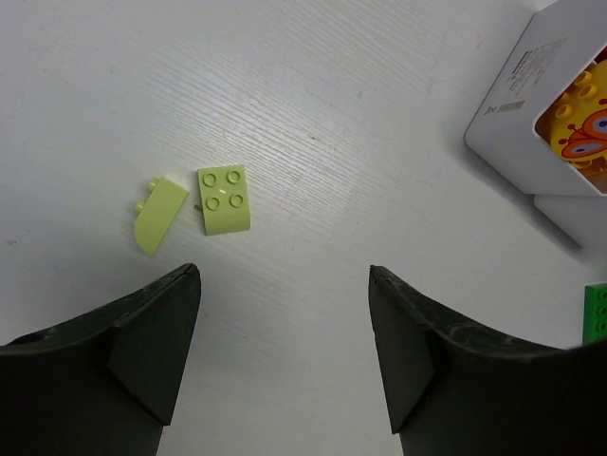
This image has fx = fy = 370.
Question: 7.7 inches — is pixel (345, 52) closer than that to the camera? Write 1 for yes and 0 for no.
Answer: 0

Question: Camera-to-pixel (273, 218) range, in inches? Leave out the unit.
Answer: 11.2

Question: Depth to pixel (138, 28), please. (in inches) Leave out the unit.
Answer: 9.7

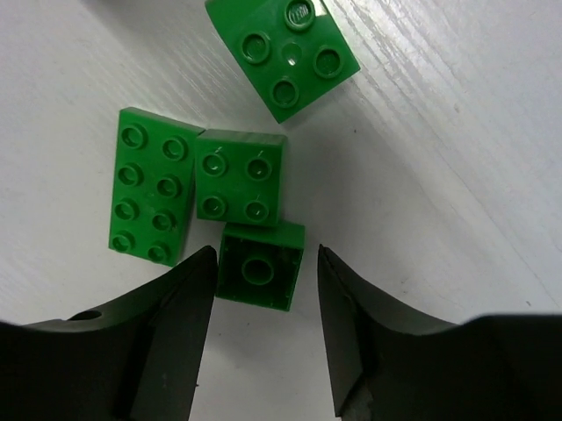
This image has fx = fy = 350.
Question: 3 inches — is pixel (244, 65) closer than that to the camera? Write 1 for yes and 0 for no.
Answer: 0

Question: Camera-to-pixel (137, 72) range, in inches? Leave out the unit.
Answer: 5.2

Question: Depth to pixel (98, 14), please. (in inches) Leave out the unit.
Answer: 4.9

